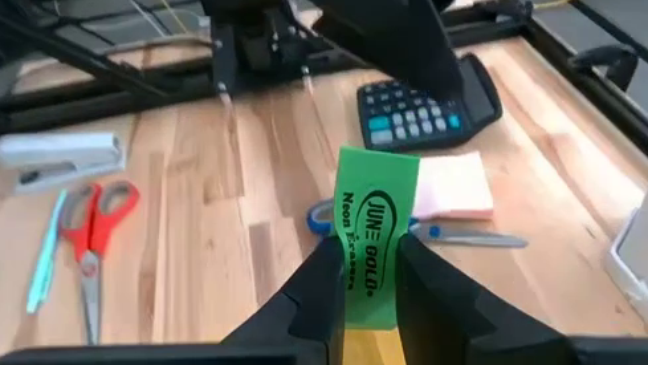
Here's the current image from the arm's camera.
<question>What distance is there between the surface at x=452, y=240 and the surface at x=190, y=202? Answer in centimetres.</question>
<answer>26.7</answer>
<question>Depth reading at the surface at x=524, y=297? Answer in centimetres.</question>
<answer>34.8</answer>
<question>Looking at this photo, what's the depth of the surface at x=190, y=202? Answer in centimetres.</question>
<answer>45.2</answer>
